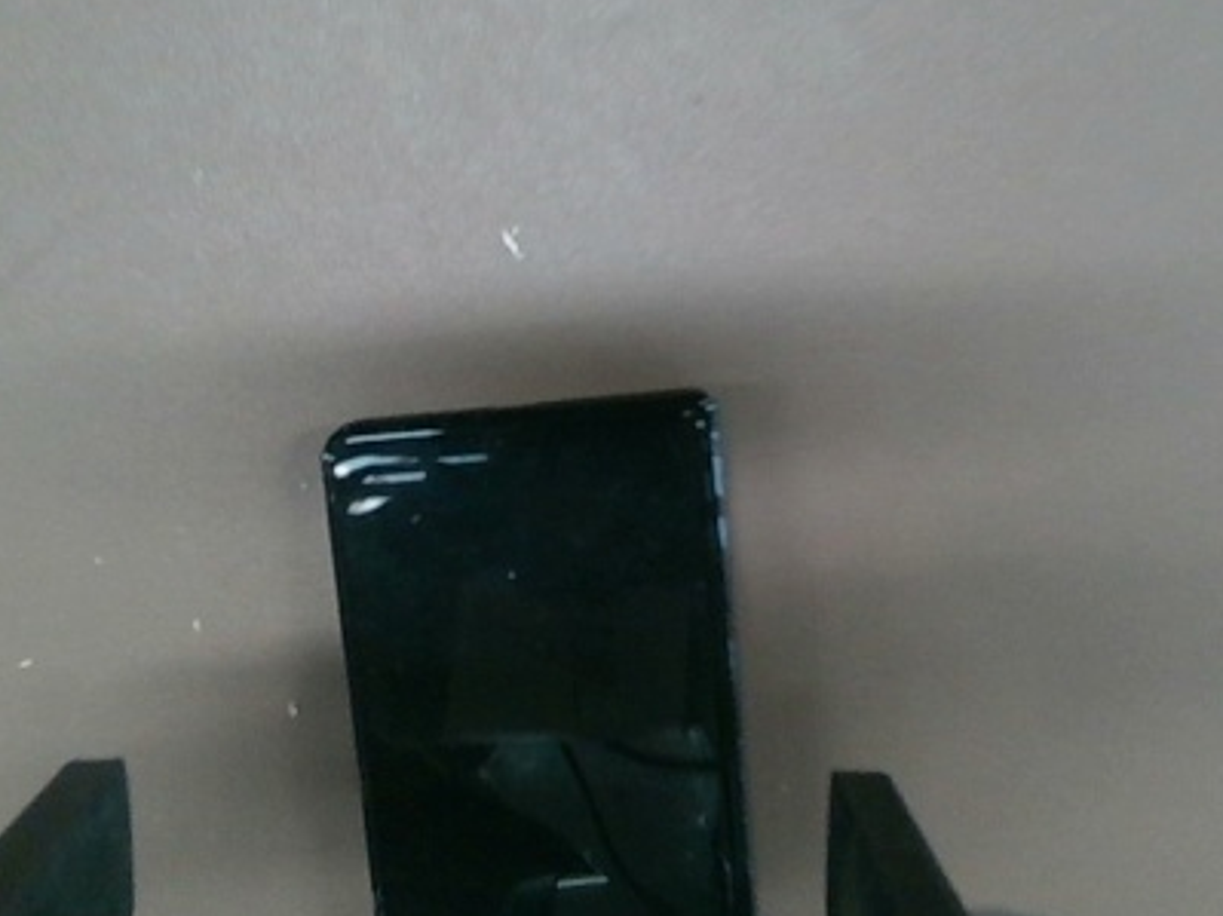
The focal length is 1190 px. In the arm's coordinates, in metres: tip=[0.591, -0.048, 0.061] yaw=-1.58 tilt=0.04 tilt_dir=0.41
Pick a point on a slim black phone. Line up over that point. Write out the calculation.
Slim black phone: at (547, 745)
Spot straight below the gripper: (510, 673)
Gap right in the picture ≈ 0.006 m
Gap up in the picture ≈ -0.014 m
Picture right, in the arm's axes = (cos(yaw), sin(yaw)) = (cos(-1.58), sin(-1.58)) = (-0.009, -1.000)
Picture up, in the arm's axes = (-sin(yaw), cos(yaw)) = (1.000, -0.009)
Move = gap right · picture right + gap up · picture up = 0.006 · (-0.009, -1.000) + (-0.014) · (1.000, -0.009) = (-0.014, -0.006) m
Goal = tip + move = (0.591, -0.048) + (-0.014, -0.006) = (0.577, -0.054) m
Distance to move = √((-0.014)² + (-0.006)²) = 0.015 m
Lined up already (within 0.02 m)? 0.015 < 0.02, so yes
